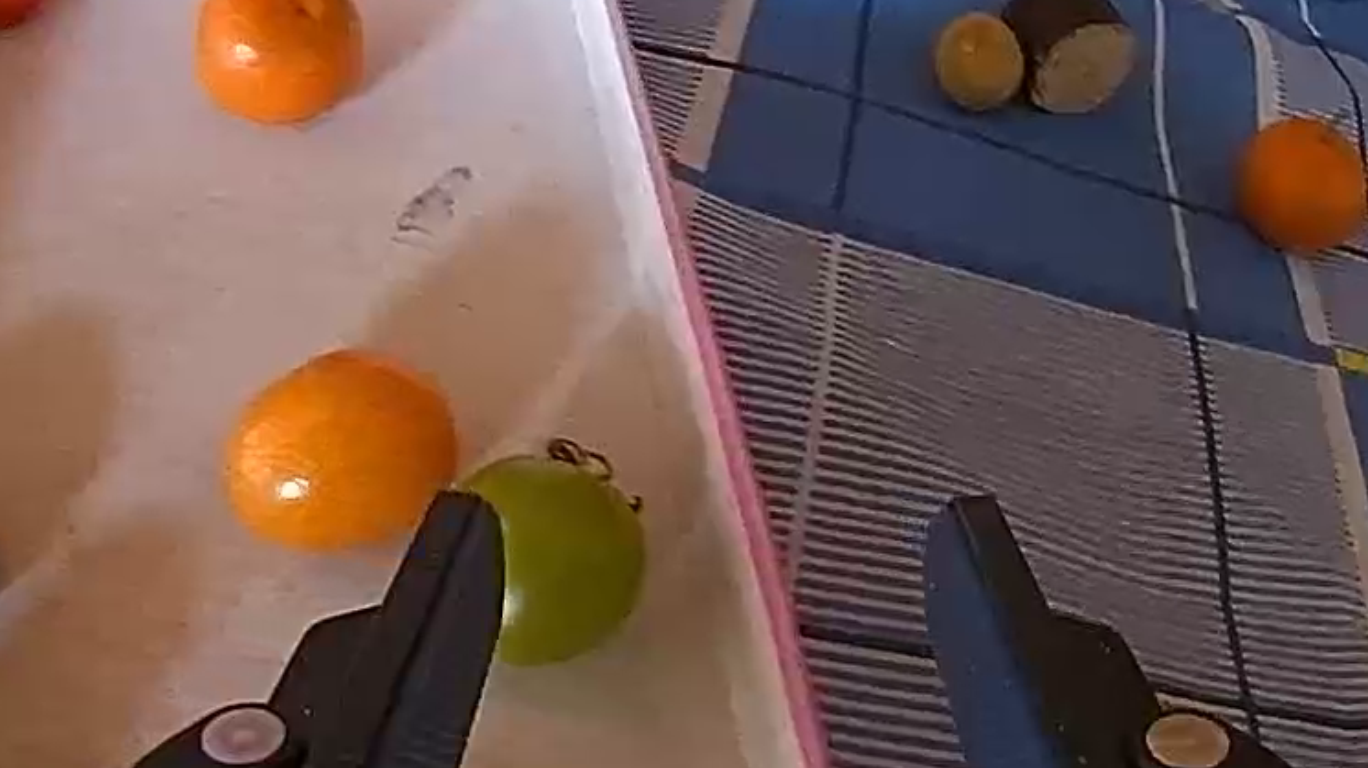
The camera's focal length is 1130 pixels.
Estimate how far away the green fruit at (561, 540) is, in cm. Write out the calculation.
Physical span ≈ 3.2 cm
Edge pixels: (543, 450), (585, 653)
Apparent span = sqrt((585 - 543)^2 + (653 - 450)^2) = 207 px
Distance = focal length * physical span / apparent span = 1130 * 3.2 / 207 = 17.5 cm
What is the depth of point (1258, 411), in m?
0.24
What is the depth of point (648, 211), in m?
0.22
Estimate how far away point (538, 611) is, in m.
0.16
